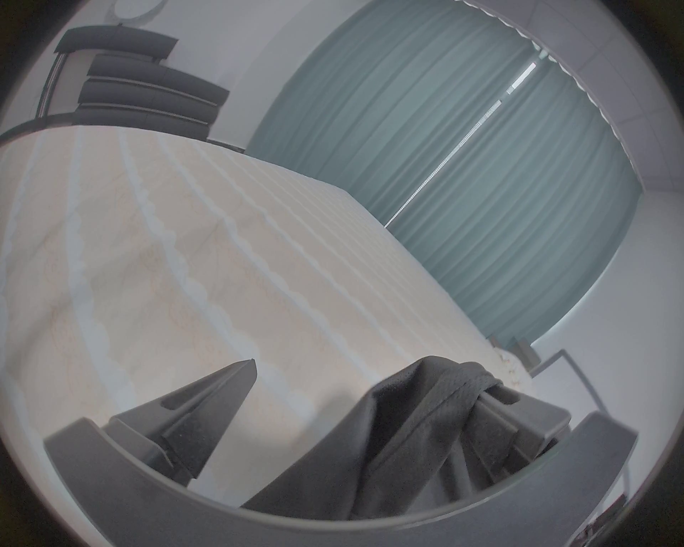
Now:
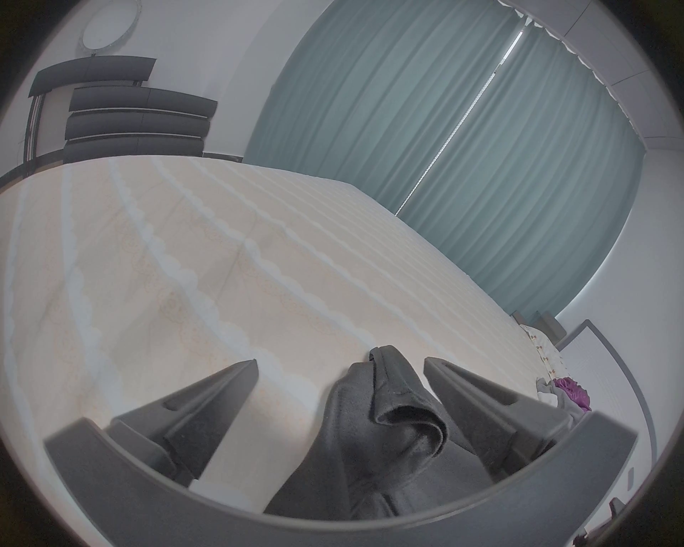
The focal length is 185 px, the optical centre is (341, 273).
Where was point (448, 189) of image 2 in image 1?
[439, 207]
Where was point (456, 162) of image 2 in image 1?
[450, 183]
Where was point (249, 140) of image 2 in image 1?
[254, 134]
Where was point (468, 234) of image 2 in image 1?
[453, 253]
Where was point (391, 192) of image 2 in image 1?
[384, 203]
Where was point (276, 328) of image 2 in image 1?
[235, 291]
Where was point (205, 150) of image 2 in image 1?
[210, 136]
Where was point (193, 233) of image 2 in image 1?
[181, 204]
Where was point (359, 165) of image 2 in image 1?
[357, 173]
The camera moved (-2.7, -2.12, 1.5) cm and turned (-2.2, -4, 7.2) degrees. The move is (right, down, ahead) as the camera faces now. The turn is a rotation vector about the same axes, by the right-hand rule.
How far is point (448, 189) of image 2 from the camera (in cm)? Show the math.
Same point in image 1: (439, 207)
Lens distortion: too large to triangulate
Estimated depth ≈ 110.5 cm
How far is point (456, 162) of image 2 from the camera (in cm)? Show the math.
Same point in image 1: (450, 183)
Lens distortion: too large to triangulate
Estimated depth ≈ 101.6 cm
